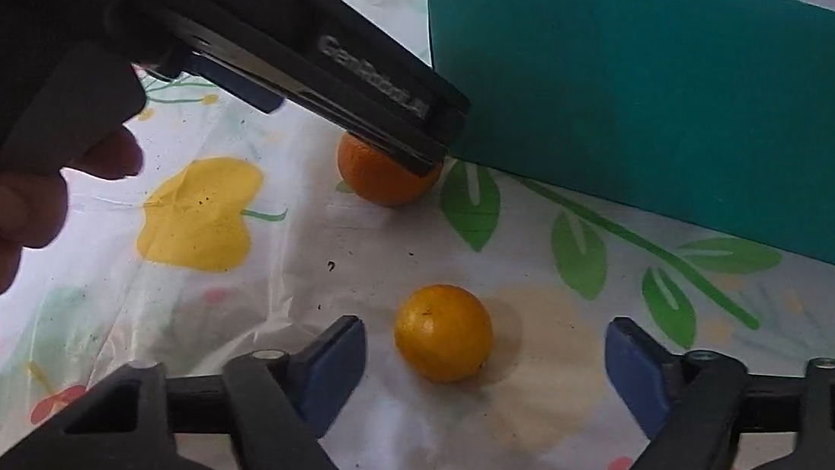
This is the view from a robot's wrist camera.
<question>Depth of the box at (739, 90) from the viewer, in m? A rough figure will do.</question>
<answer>0.18m</answer>
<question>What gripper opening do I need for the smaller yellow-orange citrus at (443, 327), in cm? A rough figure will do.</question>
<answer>3cm</answer>
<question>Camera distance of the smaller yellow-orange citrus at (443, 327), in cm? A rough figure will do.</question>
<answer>17cm</answer>
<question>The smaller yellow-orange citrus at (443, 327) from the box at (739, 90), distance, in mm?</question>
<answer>124mm</answer>
